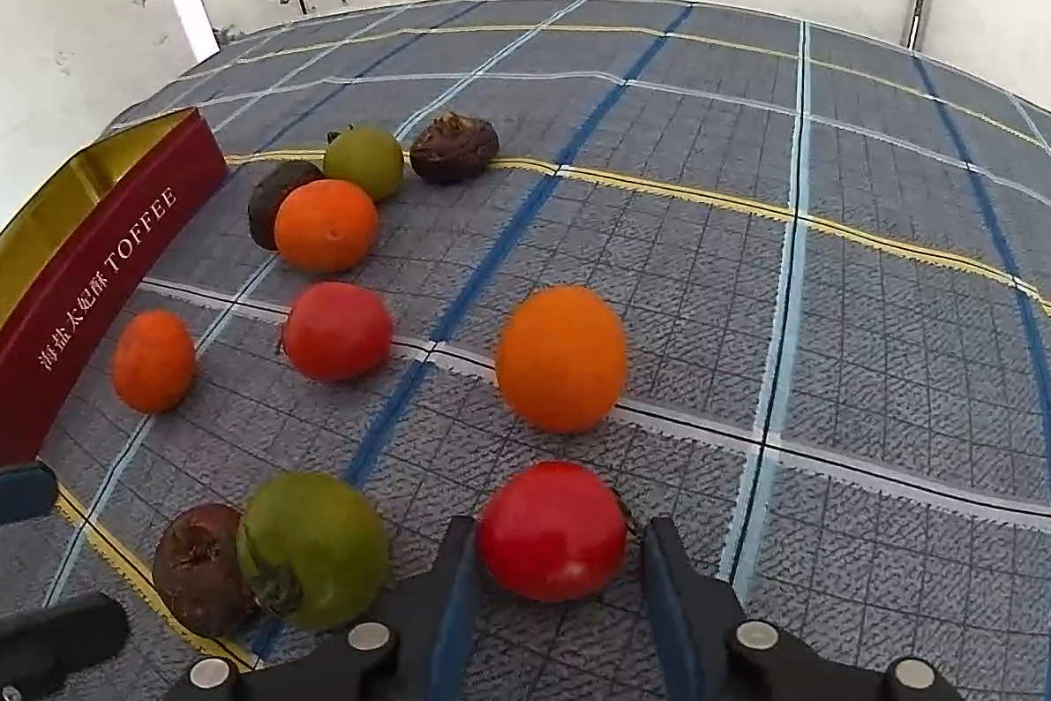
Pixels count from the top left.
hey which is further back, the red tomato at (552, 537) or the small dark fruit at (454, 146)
The small dark fruit
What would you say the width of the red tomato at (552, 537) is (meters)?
0.031 meters
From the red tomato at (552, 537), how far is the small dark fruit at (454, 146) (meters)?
0.176 meters
